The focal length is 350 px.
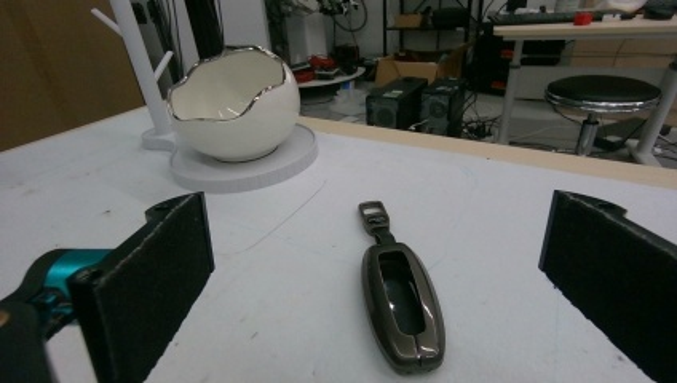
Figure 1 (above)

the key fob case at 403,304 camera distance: 0.2 metres
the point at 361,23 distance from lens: 3.1 metres
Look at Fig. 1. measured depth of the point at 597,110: 1.1 metres
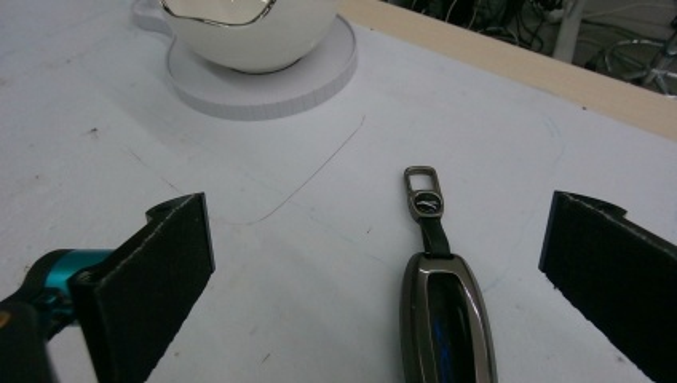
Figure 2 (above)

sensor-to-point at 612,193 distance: 0.2 metres
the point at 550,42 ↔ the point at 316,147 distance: 1.7 metres
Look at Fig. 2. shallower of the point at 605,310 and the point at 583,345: the point at 605,310
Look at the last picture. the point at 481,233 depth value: 0.2 metres
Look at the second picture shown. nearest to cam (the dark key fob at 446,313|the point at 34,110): the dark key fob at 446,313
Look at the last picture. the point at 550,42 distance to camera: 1.5 metres
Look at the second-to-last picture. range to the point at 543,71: 2.2 metres
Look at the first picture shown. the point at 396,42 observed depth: 3.1 metres
